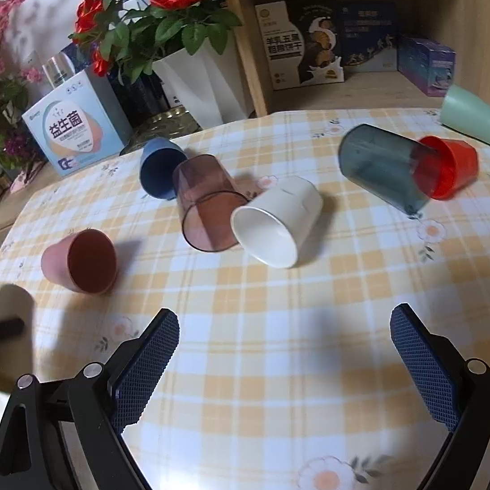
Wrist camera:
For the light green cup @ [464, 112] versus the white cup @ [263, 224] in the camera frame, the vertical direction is up.
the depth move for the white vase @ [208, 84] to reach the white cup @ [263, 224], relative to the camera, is closer
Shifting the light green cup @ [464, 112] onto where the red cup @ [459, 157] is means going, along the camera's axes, 91 mm to the left, 103 mm down and 83 mm back.
